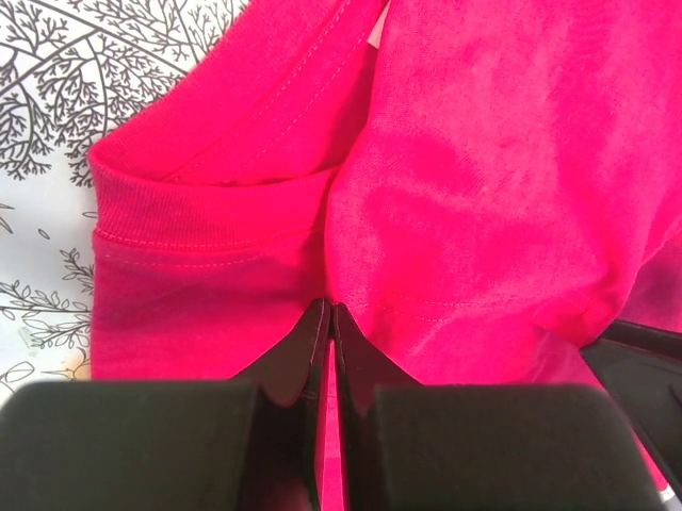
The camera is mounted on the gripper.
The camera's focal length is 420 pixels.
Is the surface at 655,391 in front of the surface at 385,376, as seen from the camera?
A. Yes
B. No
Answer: B. No
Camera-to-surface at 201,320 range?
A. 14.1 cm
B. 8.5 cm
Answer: A. 14.1 cm
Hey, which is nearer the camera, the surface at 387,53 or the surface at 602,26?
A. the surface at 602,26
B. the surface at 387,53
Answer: B. the surface at 387,53
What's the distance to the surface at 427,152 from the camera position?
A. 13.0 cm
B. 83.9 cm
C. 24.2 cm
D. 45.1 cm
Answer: A. 13.0 cm
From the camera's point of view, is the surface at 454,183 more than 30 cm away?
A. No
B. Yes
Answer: A. No
